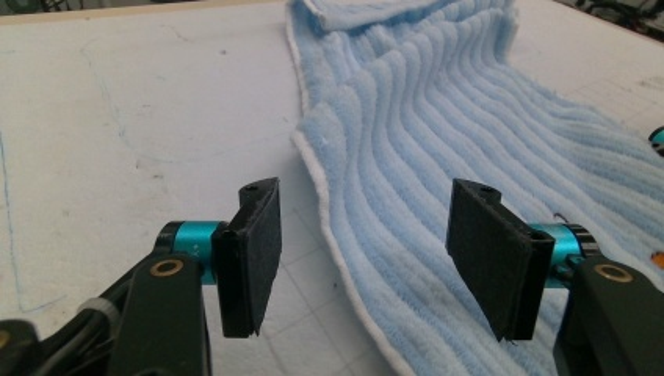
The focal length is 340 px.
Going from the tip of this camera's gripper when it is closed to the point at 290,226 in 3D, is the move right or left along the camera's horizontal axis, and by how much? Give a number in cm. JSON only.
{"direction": "left", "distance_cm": 3.0}

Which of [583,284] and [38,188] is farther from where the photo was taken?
[38,188]

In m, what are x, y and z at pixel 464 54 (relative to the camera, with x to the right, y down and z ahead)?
(0.113, -0.115, 0.290)

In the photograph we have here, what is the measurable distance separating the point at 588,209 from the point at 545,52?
0.249 m

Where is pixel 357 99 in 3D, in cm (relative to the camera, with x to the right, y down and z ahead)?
(1.5, -5.1, 19.5)

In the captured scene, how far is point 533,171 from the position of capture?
21.8cm

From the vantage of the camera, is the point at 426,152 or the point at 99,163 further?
the point at 426,152

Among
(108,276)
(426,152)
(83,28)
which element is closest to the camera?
(108,276)

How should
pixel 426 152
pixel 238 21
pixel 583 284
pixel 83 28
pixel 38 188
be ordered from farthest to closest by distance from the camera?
pixel 238 21 > pixel 83 28 > pixel 426 152 > pixel 38 188 > pixel 583 284

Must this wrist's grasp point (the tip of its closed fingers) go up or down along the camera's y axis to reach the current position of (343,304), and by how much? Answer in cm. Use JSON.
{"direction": "down", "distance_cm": 4.1}

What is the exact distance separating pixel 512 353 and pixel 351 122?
0.419ft

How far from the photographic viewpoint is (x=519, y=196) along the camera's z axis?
0.649 ft

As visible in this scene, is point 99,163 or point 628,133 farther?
point 628,133

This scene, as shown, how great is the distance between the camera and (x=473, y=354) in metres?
0.132

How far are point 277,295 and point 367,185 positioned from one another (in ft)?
0.255

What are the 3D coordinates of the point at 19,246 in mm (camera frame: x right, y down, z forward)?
(-130, 24, 140)

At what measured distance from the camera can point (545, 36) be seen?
0.407m

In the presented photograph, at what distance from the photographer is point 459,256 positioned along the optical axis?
0.098 meters

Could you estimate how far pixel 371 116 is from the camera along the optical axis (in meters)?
0.207

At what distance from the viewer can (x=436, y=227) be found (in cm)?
17.4

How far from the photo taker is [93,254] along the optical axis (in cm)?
14.2

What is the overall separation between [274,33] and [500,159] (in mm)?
224

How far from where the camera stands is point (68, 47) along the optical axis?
25.1 centimetres

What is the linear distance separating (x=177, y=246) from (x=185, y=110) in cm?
16.7

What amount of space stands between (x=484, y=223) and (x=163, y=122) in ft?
0.626

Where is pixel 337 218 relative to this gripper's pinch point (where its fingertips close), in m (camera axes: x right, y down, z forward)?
(-0.007, 0.007, 0.050)

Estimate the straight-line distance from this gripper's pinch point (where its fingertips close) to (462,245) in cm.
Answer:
3.3
